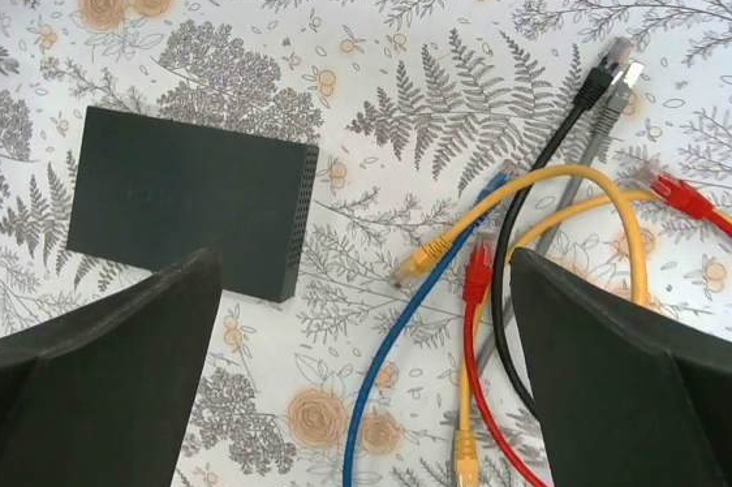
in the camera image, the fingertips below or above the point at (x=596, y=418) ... above
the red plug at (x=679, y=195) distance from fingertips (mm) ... 204
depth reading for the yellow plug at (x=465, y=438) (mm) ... 295
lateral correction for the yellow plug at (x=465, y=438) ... right
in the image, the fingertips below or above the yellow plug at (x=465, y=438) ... above
